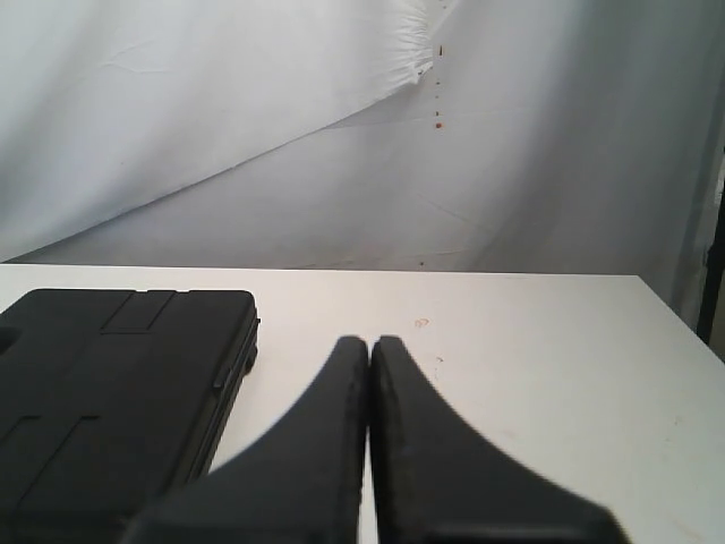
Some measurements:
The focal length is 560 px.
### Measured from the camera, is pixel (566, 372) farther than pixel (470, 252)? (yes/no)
No.

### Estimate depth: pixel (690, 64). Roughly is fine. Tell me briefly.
88 cm from the camera.

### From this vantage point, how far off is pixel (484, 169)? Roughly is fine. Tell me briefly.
94 cm, roughly.

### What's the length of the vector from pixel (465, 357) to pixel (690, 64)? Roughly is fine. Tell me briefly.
Best guess: 67 cm.

